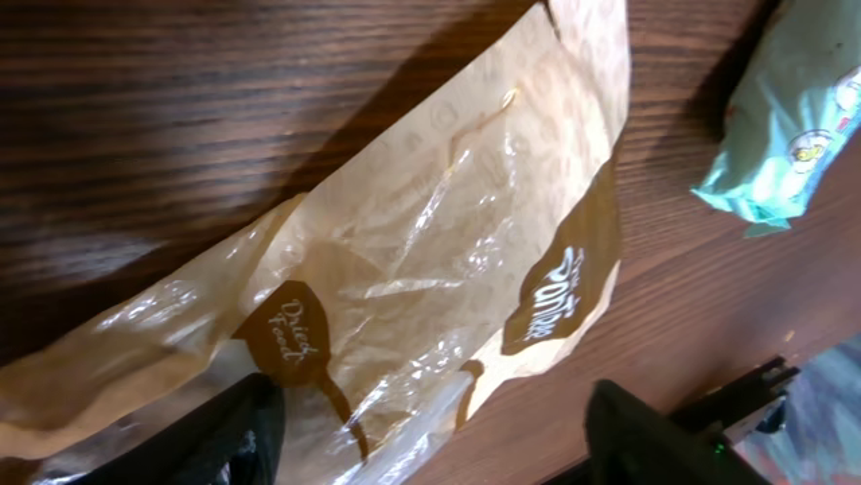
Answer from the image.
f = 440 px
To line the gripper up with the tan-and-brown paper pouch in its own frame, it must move 18 millimetres up.
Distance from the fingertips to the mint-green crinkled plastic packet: 141 millimetres.
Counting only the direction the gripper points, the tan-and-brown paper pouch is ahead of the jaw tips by 16 millimetres.
